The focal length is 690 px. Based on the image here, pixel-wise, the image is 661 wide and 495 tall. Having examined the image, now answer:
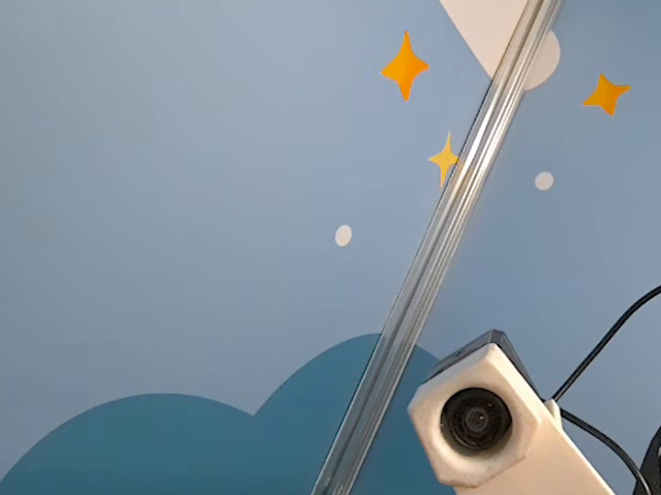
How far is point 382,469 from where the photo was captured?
90.3 cm

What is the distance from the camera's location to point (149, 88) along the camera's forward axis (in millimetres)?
614

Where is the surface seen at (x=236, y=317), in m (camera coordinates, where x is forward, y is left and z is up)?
(0.741, 0.083, -0.070)

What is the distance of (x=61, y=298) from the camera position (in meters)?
0.620

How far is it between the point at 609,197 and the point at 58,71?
1.864 ft

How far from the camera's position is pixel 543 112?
889 millimetres

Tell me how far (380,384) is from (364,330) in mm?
79

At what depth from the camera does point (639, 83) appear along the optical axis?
81.5 centimetres

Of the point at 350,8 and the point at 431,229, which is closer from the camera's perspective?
the point at 350,8

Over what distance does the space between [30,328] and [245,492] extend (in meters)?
0.318

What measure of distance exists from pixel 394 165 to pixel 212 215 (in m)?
0.232

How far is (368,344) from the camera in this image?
89.7 centimetres

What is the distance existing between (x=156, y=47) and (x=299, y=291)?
0.273 meters

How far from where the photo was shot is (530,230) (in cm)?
86.2

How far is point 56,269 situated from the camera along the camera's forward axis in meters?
0.610

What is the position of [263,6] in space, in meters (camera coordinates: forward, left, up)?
(0.657, 0.045, 0.186)

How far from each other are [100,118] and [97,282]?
123 mm

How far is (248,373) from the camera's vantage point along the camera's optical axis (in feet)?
2.535

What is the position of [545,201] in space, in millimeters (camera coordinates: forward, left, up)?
(858, -275, 53)
